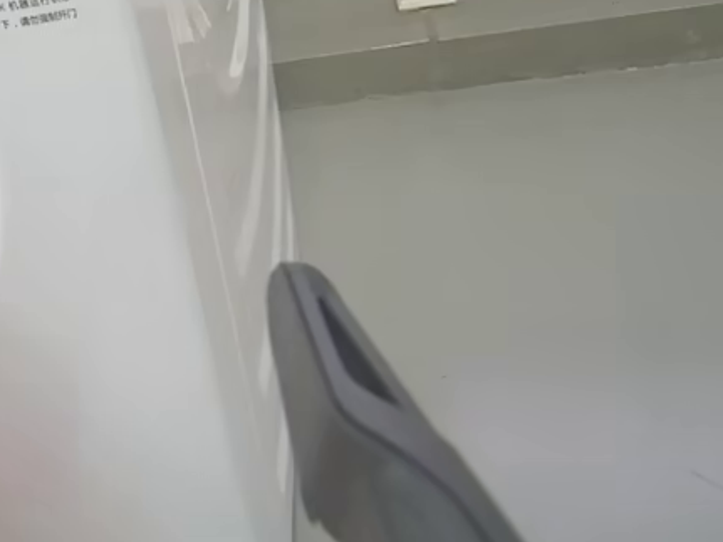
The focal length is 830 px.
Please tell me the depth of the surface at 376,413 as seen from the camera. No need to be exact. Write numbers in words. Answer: Four inches
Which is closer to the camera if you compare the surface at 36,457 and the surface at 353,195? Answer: The surface at 36,457
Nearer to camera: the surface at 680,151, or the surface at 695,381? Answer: The surface at 695,381
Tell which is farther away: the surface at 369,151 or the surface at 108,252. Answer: The surface at 369,151
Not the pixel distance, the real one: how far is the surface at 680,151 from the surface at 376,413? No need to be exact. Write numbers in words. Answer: Thirty-seven inches
